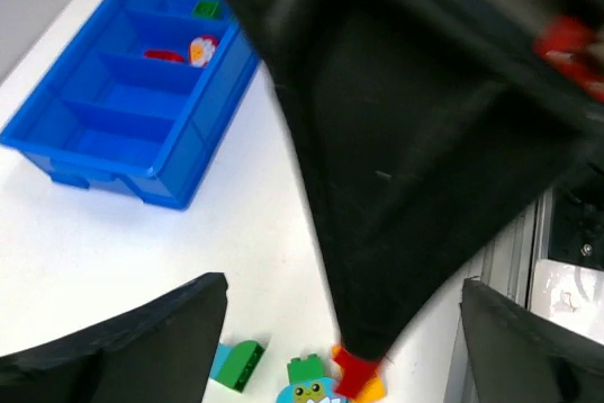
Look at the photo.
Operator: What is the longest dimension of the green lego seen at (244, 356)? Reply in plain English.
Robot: It's 45mm long.
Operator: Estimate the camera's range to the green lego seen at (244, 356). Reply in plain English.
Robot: Depth: 409mm.
